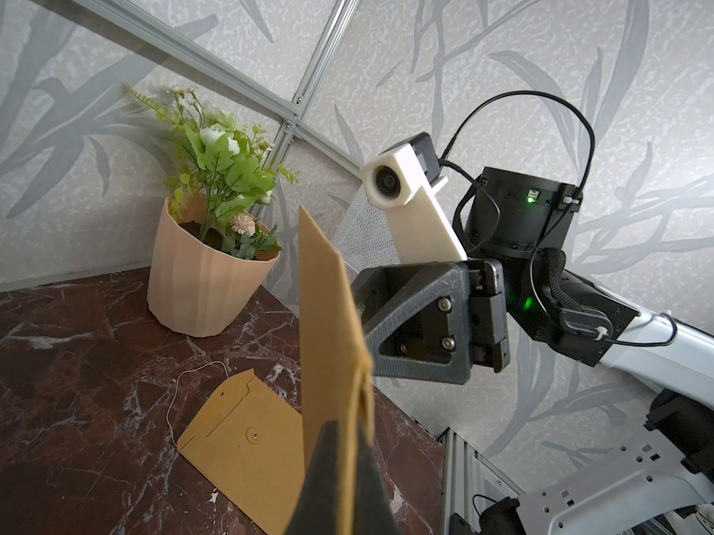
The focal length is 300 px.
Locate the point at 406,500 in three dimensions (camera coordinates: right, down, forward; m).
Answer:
(0.083, 0.371, 0.516)

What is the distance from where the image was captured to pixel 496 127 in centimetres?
63.6

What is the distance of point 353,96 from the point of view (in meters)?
0.717

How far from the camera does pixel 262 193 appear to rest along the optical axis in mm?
506

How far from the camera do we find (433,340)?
181mm

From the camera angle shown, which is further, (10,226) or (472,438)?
(472,438)

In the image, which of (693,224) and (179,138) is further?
(693,224)

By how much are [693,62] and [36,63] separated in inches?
38.18

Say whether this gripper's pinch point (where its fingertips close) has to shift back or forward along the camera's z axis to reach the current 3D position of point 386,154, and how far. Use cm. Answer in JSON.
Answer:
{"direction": "forward", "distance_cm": 8.7}

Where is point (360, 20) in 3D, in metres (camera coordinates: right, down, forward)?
(0.006, -0.532, 0.687)

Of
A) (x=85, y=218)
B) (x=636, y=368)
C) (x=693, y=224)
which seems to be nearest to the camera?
(x=636, y=368)

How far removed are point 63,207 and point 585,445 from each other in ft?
3.485

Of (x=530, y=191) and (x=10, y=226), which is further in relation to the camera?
(x=10, y=226)

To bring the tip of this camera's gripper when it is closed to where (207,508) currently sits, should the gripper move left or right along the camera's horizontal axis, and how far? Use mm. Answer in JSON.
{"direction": "left", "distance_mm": 172}

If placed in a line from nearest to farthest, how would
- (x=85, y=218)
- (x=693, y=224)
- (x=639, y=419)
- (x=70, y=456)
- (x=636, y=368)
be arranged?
(x=636, y=368)
(x=70, y=456)
(x=85, y=218)
(x=693, y=224)
(x=639, y=419)

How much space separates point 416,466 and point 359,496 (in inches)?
24.50

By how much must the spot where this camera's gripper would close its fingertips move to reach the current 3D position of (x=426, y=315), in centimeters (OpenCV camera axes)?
(4.5, -2.3, 8.5)

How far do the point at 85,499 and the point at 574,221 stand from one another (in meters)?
0.836

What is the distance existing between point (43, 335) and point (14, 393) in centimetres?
8.6

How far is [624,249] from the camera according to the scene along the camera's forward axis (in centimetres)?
59.7

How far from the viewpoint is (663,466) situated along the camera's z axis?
341 millimetres

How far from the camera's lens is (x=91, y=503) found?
0.961 feet

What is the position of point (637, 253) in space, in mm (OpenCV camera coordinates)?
(531, -26, 591)

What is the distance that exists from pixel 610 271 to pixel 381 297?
621mm

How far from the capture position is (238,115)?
62.3cm

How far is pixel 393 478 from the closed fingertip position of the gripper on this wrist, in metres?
0.538

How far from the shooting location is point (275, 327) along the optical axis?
674 millimetres
